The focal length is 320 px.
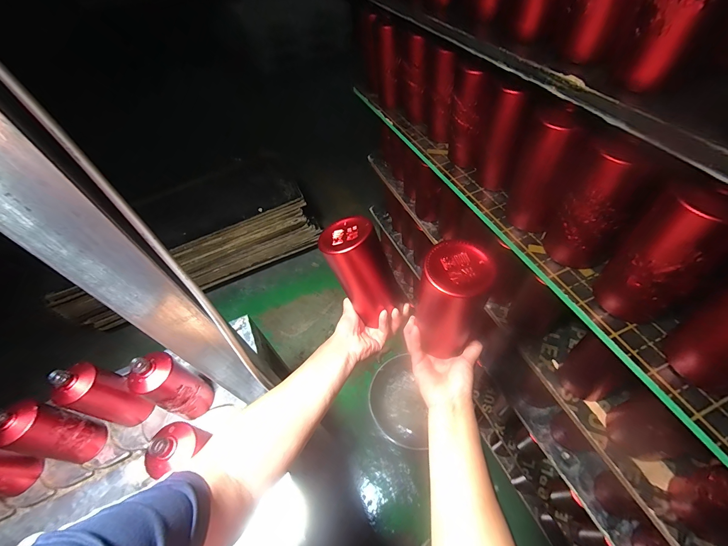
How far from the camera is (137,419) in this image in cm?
71.9

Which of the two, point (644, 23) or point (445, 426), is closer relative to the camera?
point (644, 23)

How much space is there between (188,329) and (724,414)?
1.905 feet

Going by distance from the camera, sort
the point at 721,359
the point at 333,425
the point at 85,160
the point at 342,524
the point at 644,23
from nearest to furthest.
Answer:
the point at 85,160 → the point at 644,23 → the point at 721,359 → the point at 342,524 → the point at 333,425

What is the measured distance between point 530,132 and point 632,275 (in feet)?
0.762

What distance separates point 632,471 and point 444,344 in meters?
0.362

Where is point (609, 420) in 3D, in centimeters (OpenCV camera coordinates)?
(41.0, 24.7, 54.3)

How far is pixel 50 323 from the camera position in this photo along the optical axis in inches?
59.66

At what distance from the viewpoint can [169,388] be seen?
24.35 inches

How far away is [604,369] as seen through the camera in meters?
0.515

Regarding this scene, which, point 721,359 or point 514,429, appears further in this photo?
point 514,429

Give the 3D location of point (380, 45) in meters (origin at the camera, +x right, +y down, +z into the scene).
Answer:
(0.038, -0.516, 0.738)

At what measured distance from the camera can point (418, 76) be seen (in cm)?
67.9

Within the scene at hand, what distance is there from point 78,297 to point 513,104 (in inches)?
71.92

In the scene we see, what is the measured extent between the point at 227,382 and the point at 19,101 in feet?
1.267

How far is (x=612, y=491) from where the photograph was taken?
656mm

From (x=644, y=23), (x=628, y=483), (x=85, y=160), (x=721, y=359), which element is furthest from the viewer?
(x=628, y=483)

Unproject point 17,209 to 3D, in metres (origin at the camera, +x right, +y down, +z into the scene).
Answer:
(-0.222, -0.041, 0.208)

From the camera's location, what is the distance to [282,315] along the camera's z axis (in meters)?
1.687

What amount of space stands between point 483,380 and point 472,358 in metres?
0.655

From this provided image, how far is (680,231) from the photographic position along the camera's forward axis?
0.321 meters

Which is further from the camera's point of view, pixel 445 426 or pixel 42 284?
pixel 42 284

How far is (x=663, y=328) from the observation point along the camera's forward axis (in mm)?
408
